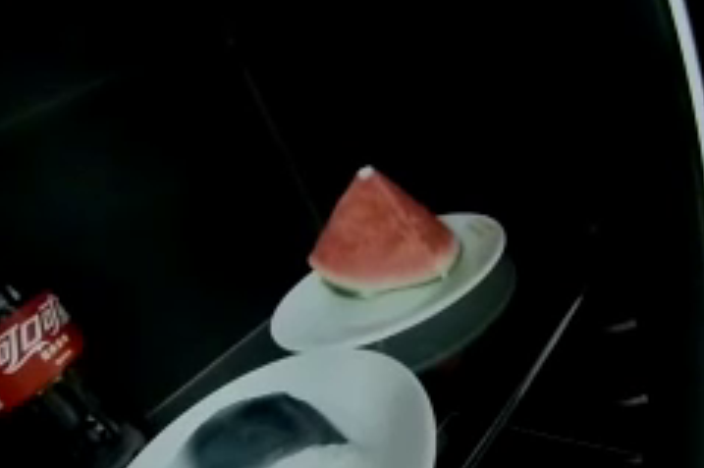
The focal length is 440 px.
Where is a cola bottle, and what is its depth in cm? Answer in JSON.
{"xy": [10, 345], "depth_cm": 14.1}
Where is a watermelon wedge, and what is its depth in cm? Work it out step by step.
Position in the image: (384, 239)
Opposite edges: (349, 292), (416, 203)
Size in the image = sqrt((416 - 349)**2 + (292 - 203)**2) = 111 px
Real size ~ 6.4 cm
Distance = focal length * real size / size in the image = 440 * 6.4 / 111 = 25.4 cm
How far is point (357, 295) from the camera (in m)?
0.26
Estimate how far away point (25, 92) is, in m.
0.21
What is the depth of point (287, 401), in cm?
17.1
